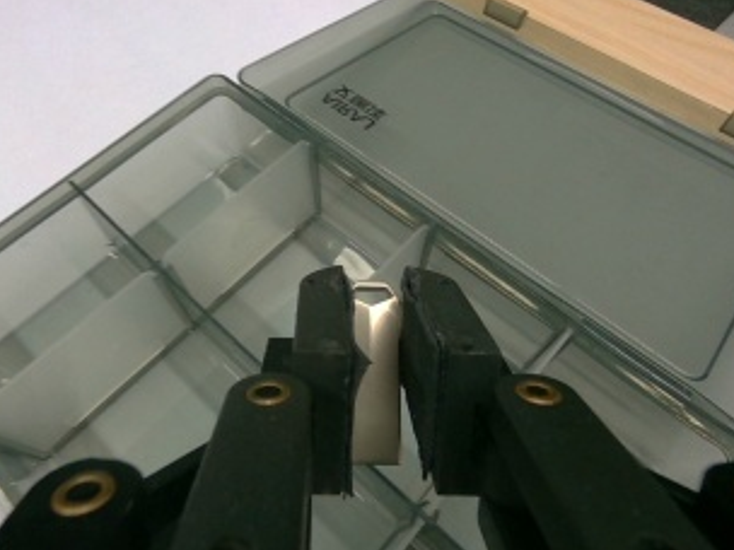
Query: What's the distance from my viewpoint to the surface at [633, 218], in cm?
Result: 20.1 centimeters.
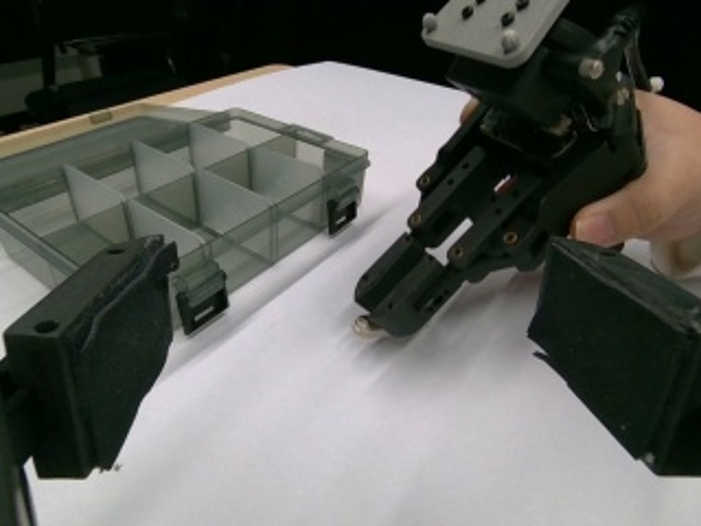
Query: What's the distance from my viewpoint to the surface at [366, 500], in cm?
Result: 17.4 centimeters.
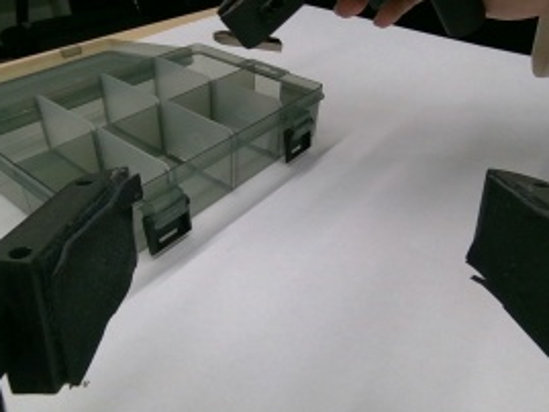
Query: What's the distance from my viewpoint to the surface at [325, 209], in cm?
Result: 27.4 centimeters.
